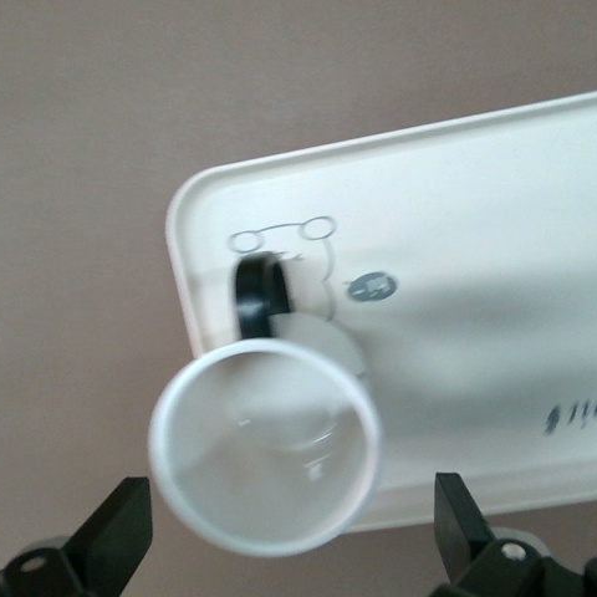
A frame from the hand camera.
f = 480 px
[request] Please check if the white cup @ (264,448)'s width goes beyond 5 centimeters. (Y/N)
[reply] Y
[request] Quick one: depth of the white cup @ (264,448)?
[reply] 0.262 meters
